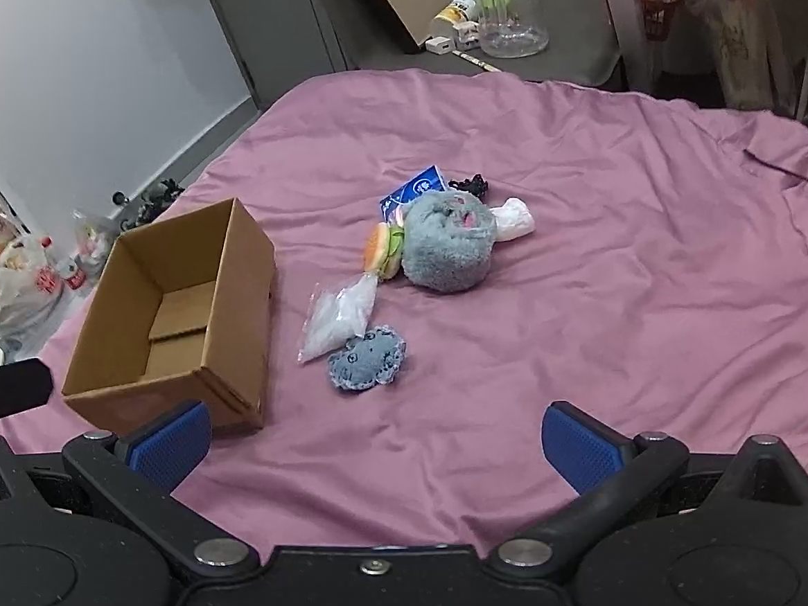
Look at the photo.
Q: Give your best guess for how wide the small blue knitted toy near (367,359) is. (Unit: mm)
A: 66 millimeters
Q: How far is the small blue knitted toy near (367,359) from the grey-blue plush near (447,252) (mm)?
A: Straight line: 106 millimeters.
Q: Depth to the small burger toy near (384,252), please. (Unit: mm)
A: Maybe 462 millimeters.
